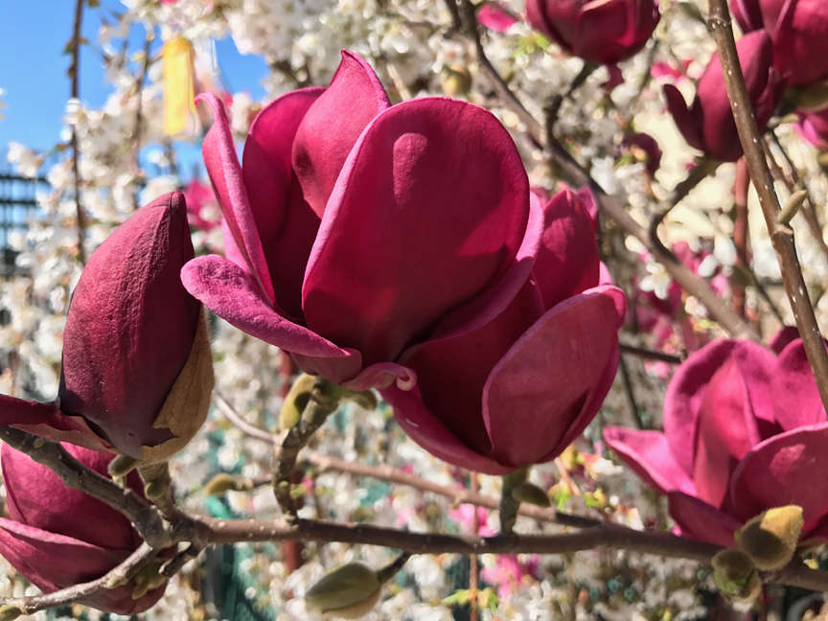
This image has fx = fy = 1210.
Query: For a two-finger grasp, how wide is the yellow tag (m)?
Result: 0.029 meters
Query: Ignore everything else; how wide is the pink magnolia flower at (366, 224) (m)?
Result: 0.119 meters
Query: Checking: how far is the magenta petal at (416, 226) from the pink flower bud at (716, 103) (m)?
Result: 0.245 meters
Query: The yellow tag: how long (m)?
Result: 0.103 meters
Query: Say the depth of the yellow tag. In m, please.
Result: 1.264 meters
Query: Please tell me the depth of the pink magnolia flower at (366, 224) as seen from the camera. In m, please.
Result: 0.392 meters
